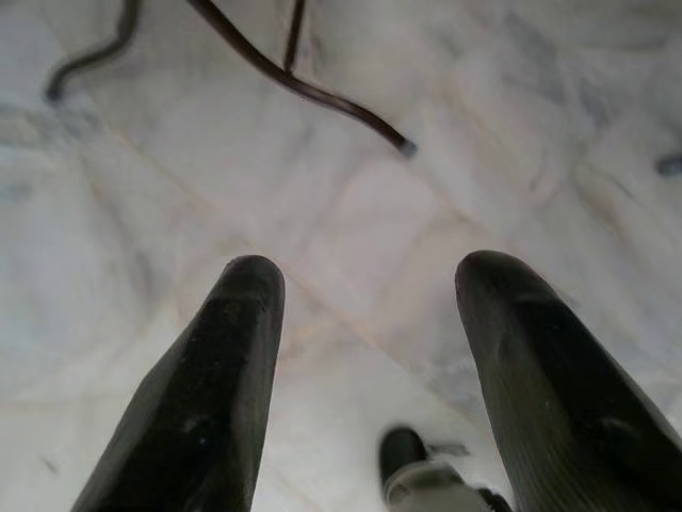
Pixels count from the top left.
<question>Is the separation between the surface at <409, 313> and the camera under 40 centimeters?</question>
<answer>No</answer>
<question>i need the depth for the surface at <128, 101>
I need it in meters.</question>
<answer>It's about 0.803 meters away.</answer>
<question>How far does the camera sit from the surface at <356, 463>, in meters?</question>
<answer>Around 0.618 meters.</answer>
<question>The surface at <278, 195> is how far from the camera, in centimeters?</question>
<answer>It's roughly 71.5 centimeters from the lens.</answer>
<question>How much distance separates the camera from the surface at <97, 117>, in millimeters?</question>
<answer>Roughly 794 millimeters.</answer>
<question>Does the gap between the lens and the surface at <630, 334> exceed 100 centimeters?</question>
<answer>No</answer>
